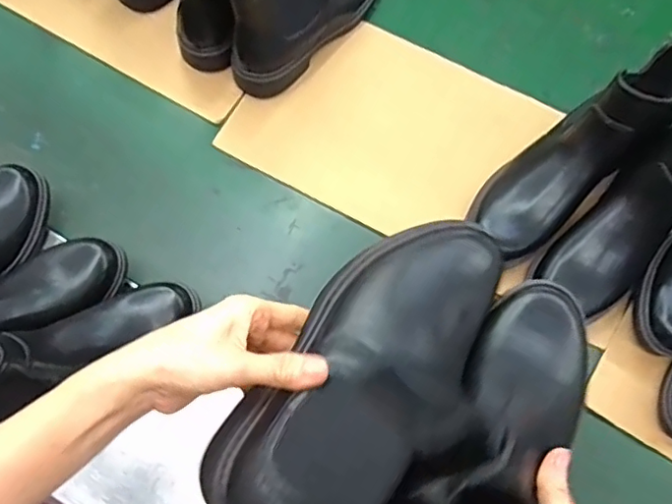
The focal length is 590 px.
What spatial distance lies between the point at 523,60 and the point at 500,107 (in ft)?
0.352

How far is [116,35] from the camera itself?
0.807m

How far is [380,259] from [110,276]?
33.3 centimetres

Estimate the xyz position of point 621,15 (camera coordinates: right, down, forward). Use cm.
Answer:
(36.6, -29.7, 83.9)

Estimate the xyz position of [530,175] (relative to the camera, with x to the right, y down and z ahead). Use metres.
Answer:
(0.211, -0.078, 0.676)

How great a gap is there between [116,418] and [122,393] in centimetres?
2.3

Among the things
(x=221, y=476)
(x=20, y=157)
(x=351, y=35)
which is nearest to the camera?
(x=221, y=476)

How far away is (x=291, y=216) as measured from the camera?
2.363 feet

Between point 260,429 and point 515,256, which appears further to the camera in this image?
point 515,256

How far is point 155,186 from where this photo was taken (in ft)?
2.431

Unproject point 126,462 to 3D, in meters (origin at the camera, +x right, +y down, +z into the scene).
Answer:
(-0.220, 0.221, 0.580)

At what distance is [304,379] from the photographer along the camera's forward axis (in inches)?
13.48

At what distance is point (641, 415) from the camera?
0.638m

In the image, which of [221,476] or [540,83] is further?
[540,83]

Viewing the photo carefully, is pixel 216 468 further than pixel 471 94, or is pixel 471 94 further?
pixel 471 94

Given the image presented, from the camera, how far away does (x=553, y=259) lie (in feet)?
2.170

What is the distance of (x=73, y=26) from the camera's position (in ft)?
2.652

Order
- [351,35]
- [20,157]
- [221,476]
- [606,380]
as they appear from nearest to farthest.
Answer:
[221,476] < [606,380] < [20,157] < [351,35]

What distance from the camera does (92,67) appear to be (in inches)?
31.17

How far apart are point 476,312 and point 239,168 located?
16.60 inches

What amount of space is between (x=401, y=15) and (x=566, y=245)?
0.400 metres

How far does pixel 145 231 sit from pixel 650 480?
0.674 m

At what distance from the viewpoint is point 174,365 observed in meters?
0.328
